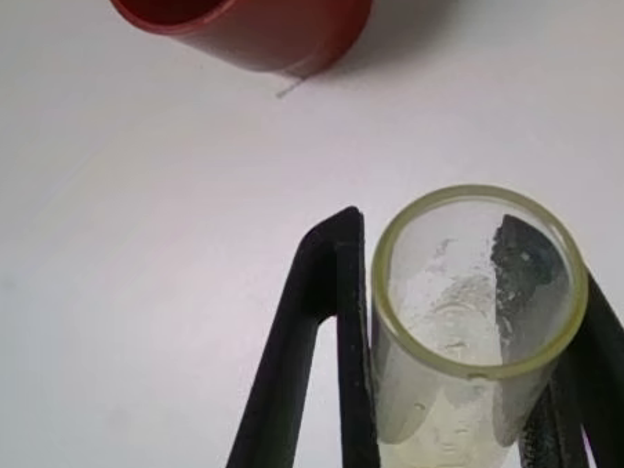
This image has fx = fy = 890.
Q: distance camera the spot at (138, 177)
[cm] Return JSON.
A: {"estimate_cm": 45.1}
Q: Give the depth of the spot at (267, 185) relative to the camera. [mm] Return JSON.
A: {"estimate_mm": 412}
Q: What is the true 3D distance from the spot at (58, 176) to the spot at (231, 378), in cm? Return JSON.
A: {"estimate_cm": 15.3}
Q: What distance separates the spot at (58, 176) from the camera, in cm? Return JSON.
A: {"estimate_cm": 47.9}
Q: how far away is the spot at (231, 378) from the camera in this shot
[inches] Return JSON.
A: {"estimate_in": 16.2}
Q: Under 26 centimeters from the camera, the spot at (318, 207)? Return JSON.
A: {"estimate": false}
